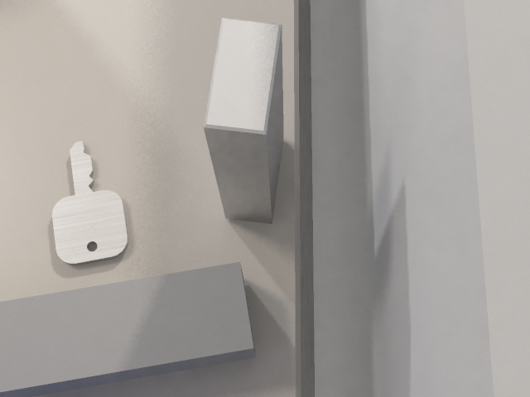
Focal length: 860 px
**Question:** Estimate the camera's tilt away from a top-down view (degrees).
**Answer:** 18°.

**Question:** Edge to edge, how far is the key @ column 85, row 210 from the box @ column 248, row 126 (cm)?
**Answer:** 4 centimetres.

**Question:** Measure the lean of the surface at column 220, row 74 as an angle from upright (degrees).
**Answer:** 90°.

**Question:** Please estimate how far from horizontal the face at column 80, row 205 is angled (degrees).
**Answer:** 0°.

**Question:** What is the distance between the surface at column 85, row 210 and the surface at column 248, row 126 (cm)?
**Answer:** 11 centimetres.

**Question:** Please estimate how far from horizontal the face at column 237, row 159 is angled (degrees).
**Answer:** 90°.

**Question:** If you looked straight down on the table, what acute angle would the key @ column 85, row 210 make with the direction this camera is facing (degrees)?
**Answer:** 6°.

